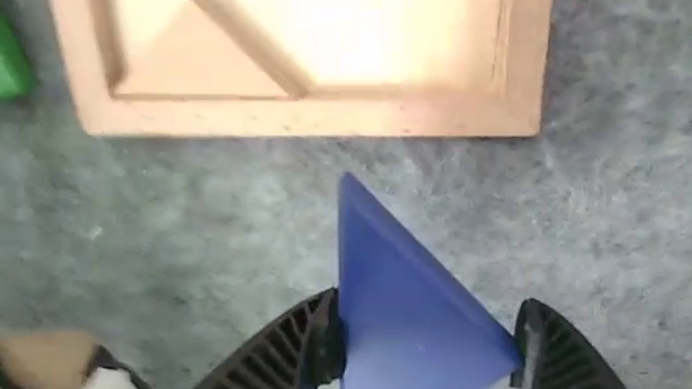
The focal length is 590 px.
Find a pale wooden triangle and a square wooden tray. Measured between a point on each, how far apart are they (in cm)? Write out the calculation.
Pale wooden triangle: pixel (199, 55), depth: about 15.5 cm
Square wooden tray: pixel (311, 114), depth: about 16.1 cm
Offset in the image plane: about 3.1 cm
Depth offset = 16.1 - 15.5 = 0.6 cm
Distance = sqrt(offset in the image plane^2 + depth offset^2) = sqrt(3.1^2 + 0.6^2) = 3.2 cm
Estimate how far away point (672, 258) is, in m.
0.190
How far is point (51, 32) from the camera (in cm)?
16.3
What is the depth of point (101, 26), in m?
0.155
